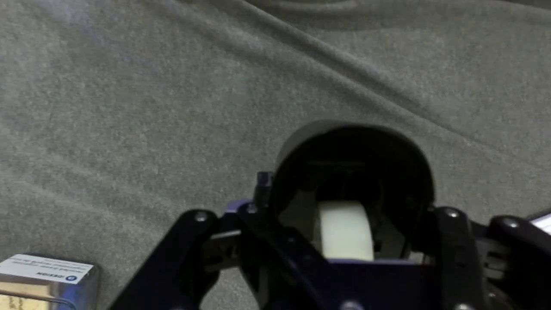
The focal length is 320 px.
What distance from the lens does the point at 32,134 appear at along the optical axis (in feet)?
1.035

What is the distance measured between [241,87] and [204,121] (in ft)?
0.172

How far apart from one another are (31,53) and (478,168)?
0.489m

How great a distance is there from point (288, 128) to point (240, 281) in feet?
0.620

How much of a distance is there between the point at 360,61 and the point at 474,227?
0.245 m

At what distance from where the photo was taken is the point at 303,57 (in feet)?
1.068

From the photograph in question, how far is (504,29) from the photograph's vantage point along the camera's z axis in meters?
0.340

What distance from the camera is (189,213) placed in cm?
11.7

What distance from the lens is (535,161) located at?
1.234 ft

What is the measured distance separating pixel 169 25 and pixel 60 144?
16.4cm

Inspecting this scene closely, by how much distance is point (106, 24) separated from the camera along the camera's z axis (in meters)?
0.301

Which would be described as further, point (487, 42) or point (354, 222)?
point (487, 42)

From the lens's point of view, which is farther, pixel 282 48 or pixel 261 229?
pixel 282 48

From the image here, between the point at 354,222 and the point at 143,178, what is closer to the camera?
the point at 354,222

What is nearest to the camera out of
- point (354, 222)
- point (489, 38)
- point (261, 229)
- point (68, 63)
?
point (261, 229)

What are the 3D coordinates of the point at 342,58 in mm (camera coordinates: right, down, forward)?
(69, -103, 329)

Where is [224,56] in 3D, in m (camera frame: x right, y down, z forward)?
(-0.052, -0.101, 0.318)

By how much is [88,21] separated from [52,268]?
254 millimetres

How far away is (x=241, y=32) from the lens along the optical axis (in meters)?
0.314

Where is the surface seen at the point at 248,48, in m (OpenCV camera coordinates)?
(-0.028, -0.110, 0.318)

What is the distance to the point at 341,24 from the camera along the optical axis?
12.68 inches

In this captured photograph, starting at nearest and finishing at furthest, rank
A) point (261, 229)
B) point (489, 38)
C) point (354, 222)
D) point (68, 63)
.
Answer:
1. point (261, 229)
2. point (354, 222)
3. point (68, 63)
4. point (489, 38)

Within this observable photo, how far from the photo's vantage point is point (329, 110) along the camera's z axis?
34.0cm
